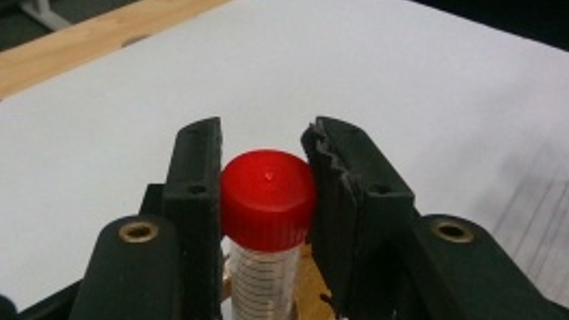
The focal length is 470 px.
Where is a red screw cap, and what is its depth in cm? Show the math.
Pixel: (265, 180)
Edges: (268, 150), (268, 251)
Size in pixels = 251 − 150 = 101 px
Real size ≈ 2.0 cm
Distance from the camera = focal length × real size ÷ size in pixels = 470 × 2.0 ÷ 101 = 9.3 cm
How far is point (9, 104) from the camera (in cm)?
33.1
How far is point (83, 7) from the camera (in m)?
1.840
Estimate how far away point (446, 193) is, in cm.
28.6
